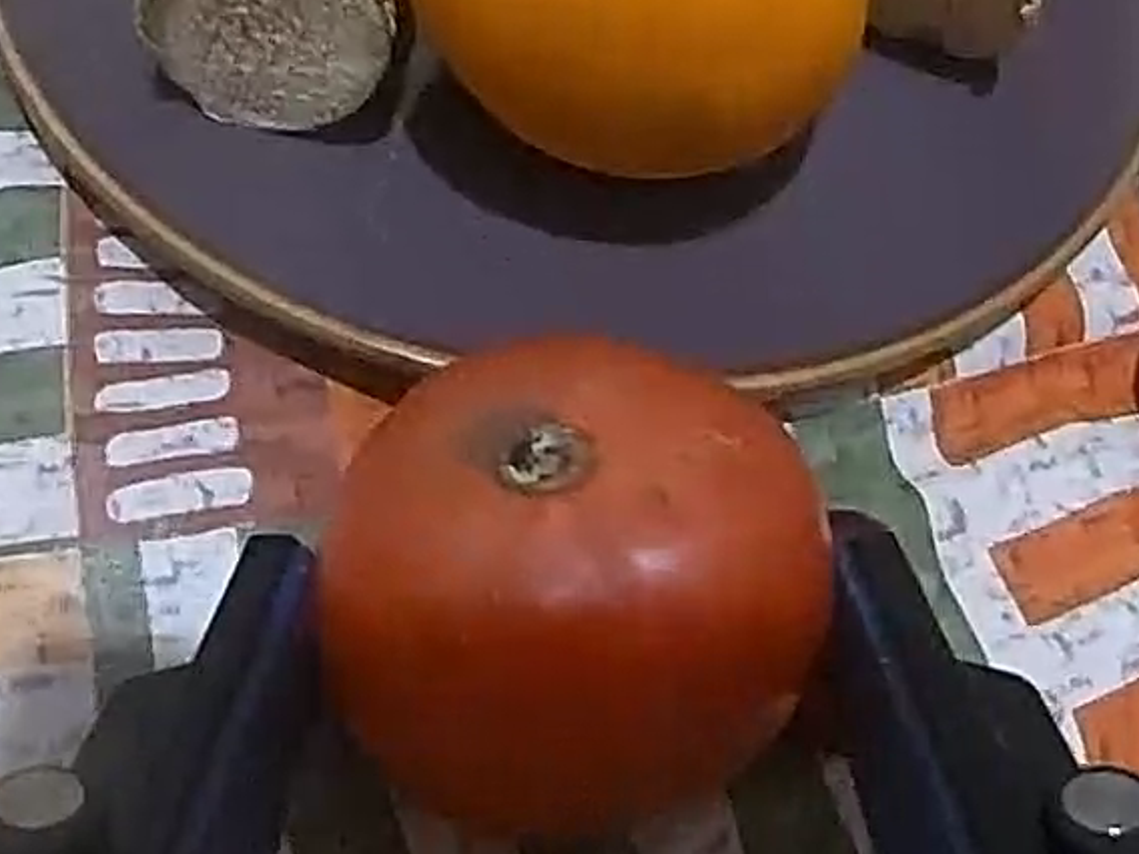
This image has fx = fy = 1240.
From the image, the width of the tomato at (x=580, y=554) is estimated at 4.5 cm.
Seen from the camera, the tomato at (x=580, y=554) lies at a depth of 9.9 cm.
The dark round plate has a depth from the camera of 15.5 cm.
